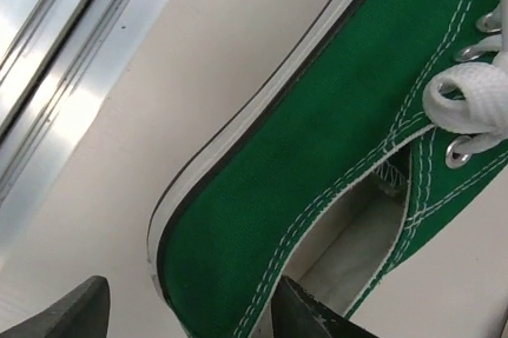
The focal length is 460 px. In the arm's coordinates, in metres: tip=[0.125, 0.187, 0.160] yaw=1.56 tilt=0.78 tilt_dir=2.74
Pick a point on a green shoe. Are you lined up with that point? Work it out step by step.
Green shoe: at (337, 125)
Going straight down, the gripper lands at: (188, 289)
Error right in the picture ≈ 0.038 m
Error up in the picture ≈ 0.051 m
Picture right, in the arm's axes = (cos(yaw), sin(yaw)) = (cos(1.56), sin(1.56)) = (0.011, 1.000)
Picture up, in the arm's axes = (-sin(yaw), cos(yaw)) = (-1.000, 0.011)
Move = error right × picture right + error up × picture up = 0.038 × (0.011, 1.000) + 0.051 × (-1.000, 0.011) = (-0.051, 0.039) m
New position = tip + move = (0.125, 0.187) + (-0.051, 0.039) = (0.074, 0.226) m
Length of the move = √((-0.051)² + 0.039²) = 0.064 m
Lined up (within 0.02 m)? 0.064 ≥ 0.02, so no
